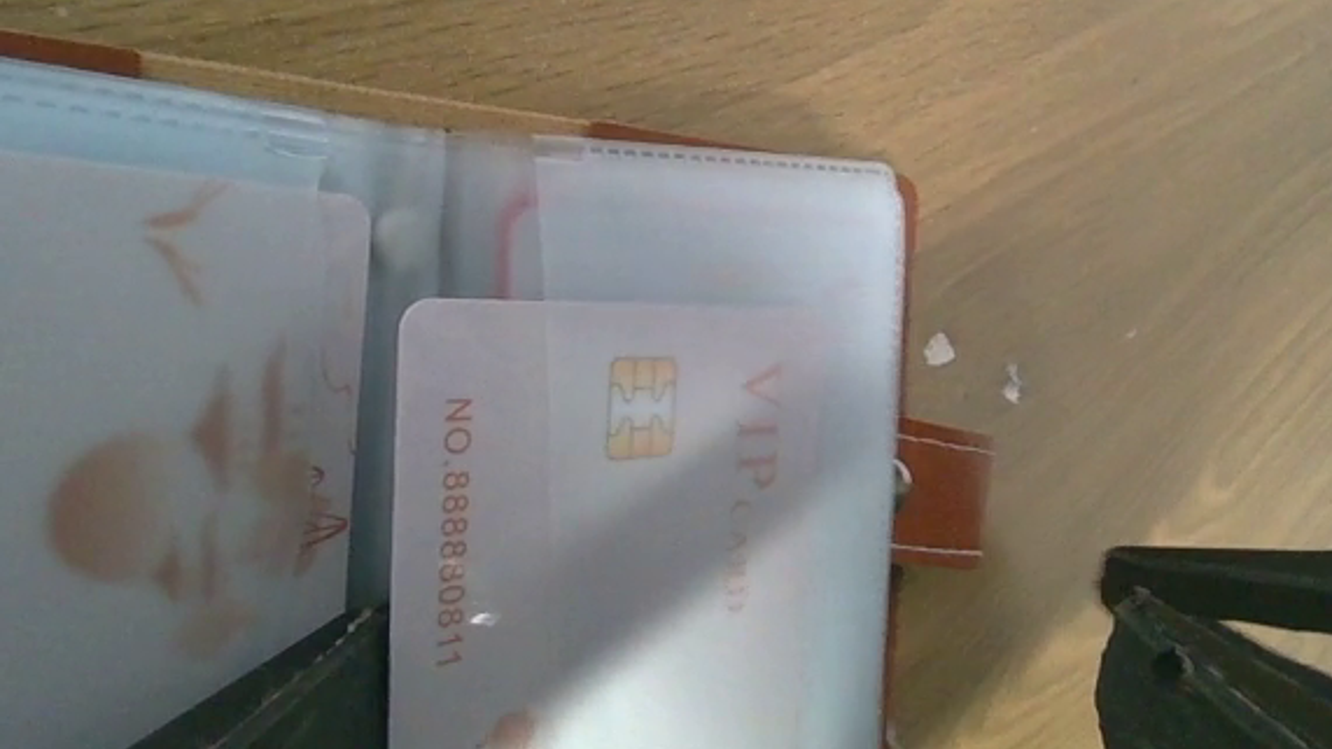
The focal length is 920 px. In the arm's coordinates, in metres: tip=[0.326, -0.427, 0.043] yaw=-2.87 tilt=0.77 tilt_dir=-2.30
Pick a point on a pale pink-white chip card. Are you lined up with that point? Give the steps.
Pale pink-white chip card: pixel (633, 512)
Spot straight below the gripper: (671, 624)
Gap right in the image ~ -0.004 m
Gap up in the image ~ 0.014 m
Image right, in the arm's axes = (cos(yaw), sin(yaw)) = (cos(-2.87), sin(-2.87)) = (-0.963, -0.268)
Image up, in the arm's axes = (-sin(yaw), cos(yaw)) = (0.268, -0.963)
Move = gap right * image right + gap up * image up = -0.004 * (-0.963, -0.268) + 0.014 * (0.268, -0.963) = (0.008, -0.012) m
Goal = tip + move = (0.326, -0.427) + (0.008, -0.012) = (0.334, -0.439) m
Distance to move = sqrt(0.008**2 + (-0.012)**2) = 0.014 m
Lined up (within 0.02 m)? 0.014 < 0.02, so yes
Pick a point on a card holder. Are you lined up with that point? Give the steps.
Card holder: pixel (945, 495)
Spot straight below the gripper: (671, 624)
Gap right in the image ~ 0.053 m
Gap up in the image ~ 0.006 m
Image right, in the arm's axes = (cos(yaw), sin(yaw)) = (cos(-2.87), sin(-2.87)) = (-0.963, -0.268)
Image up, in the arm's axes = (-sin(yaw), cos(yaw)) = (0.268, -0.963)
Move = gap right * image right + gap up * image up = 0.053 * (-0.963, -0.268) + 0.006 * (0.268, -0.963) = (-0.049, -0.020) m
Goal = tip + move = (0.326, -0.427) + (-0.049, -0.020) = (0.277, -0.447) m
Distance to move = sqrt((-0.049)**2 + (-0.020)**2) = 0.053 m
Lined up (within 0.02 m)? 0.053 >= 0.02, so no
